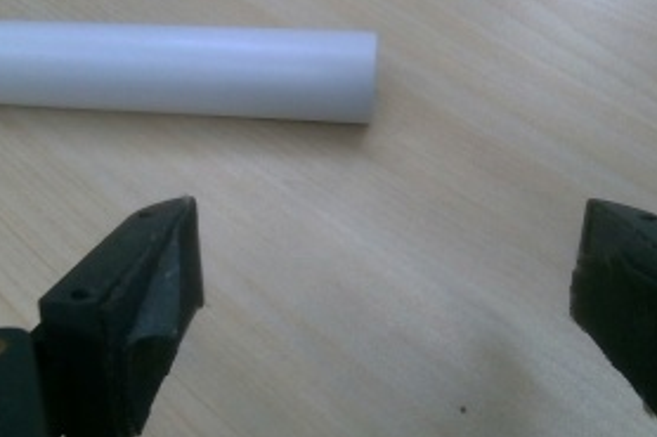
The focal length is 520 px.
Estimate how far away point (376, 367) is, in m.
0.127
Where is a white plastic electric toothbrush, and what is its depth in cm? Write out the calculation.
Position in the image: (230, 72)
Endpoints: (106, 107), (108, 25)
Apparent size = √((108 − 106)² + (107 − 25)²) = 82 px
True size ≈ 2.4 cm
Depth = focal length × true size ÷ apparent size = 520 × 2.4 ÷ 82 = 15.2 cm
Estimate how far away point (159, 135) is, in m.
0.159
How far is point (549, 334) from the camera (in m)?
0.129
